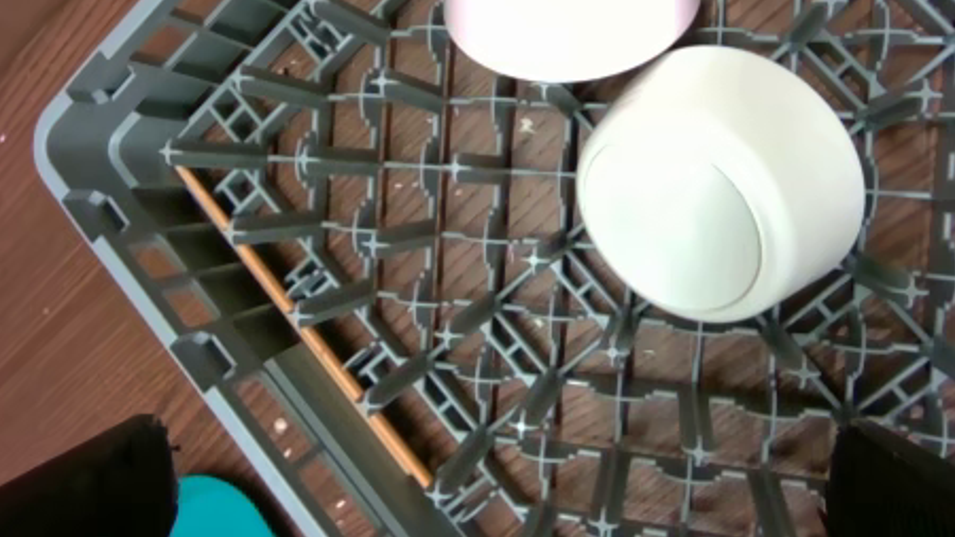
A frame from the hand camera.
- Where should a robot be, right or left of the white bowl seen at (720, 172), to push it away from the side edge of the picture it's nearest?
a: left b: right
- b
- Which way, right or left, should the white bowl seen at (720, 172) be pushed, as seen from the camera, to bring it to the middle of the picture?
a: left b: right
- a
